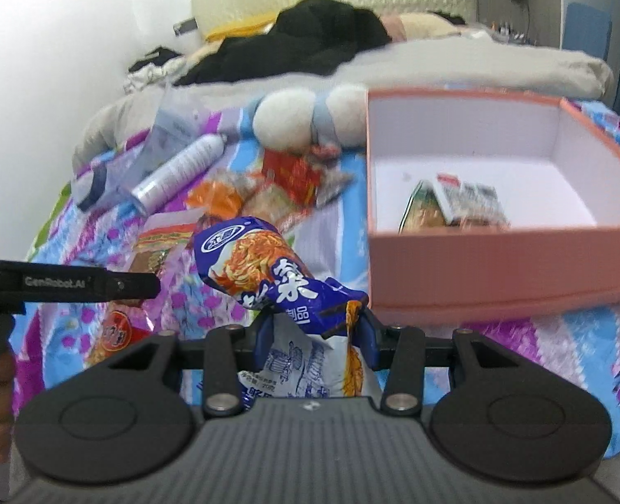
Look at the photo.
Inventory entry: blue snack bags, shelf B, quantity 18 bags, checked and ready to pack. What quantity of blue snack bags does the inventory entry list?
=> 18 bags
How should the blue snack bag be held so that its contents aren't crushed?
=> Grip it gently, with just enough force to keep it from slipping.
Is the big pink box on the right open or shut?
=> The pink box is open.
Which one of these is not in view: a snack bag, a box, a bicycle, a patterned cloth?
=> Bicycle
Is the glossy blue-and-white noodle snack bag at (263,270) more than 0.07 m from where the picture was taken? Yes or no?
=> yes
